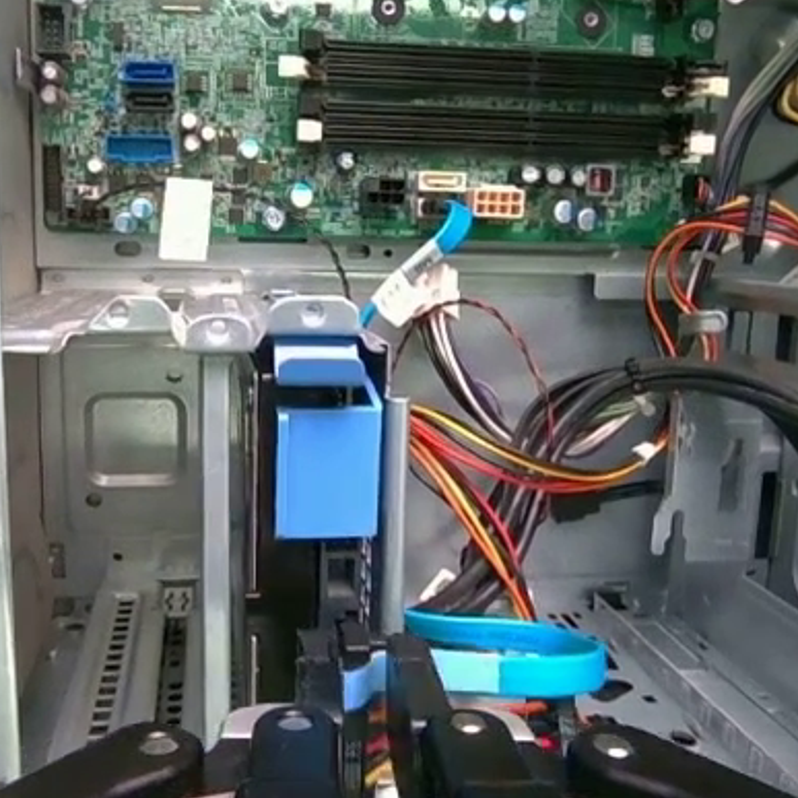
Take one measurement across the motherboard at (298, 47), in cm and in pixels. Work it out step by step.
True span ≈ 24.5 cm
Edges: (34, 47), (712, 47)
Apparent span = 712 - 34 = 678 px
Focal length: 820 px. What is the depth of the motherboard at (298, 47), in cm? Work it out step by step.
Depth = focal length · true span / apparent span = 820 · 24.5 / 678 = 29.6 cm
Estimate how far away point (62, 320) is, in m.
0.169
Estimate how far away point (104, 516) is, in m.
0.314
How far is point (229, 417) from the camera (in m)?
0.162
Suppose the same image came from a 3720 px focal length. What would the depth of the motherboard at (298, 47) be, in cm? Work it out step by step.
Depth = focal length · true span / apparent span = 3720 · 24.5 / 678 = 134.4 cm
